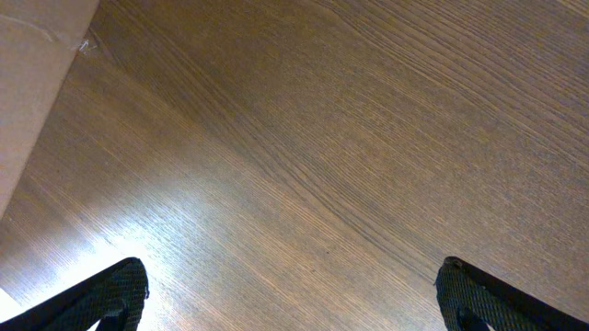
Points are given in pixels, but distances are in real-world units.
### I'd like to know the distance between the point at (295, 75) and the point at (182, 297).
Estimated: 297 millimetres.

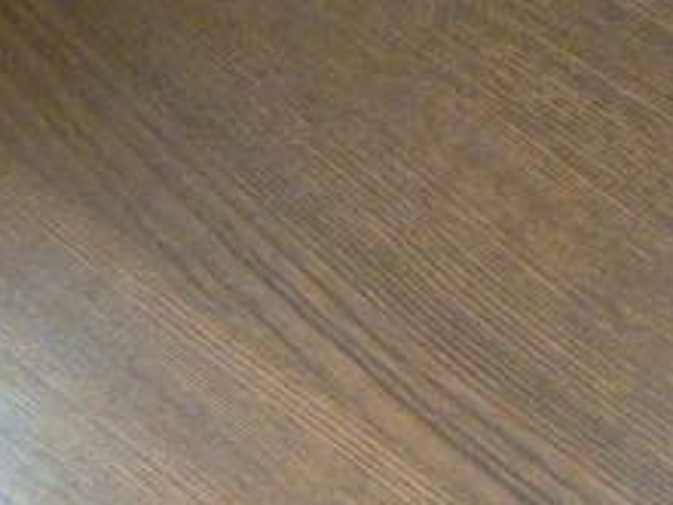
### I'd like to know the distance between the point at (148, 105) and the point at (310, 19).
Estimated: 61 millimetres.

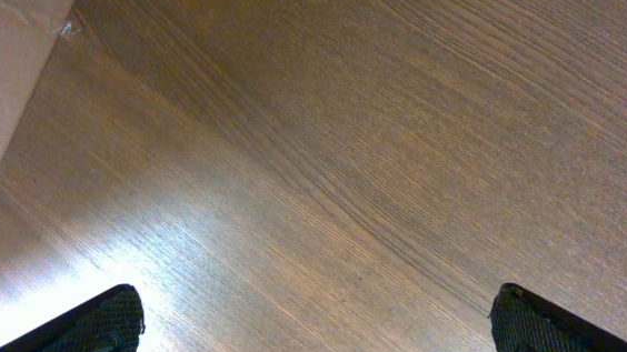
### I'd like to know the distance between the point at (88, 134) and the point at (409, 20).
Estimated: 341 millimetres.

